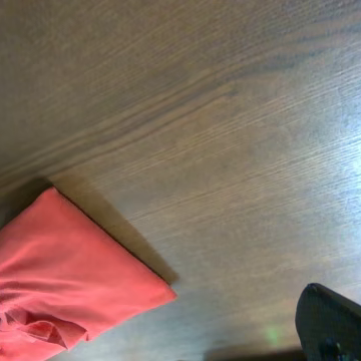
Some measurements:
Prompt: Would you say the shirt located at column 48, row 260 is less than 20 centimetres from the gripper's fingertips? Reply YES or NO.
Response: NO

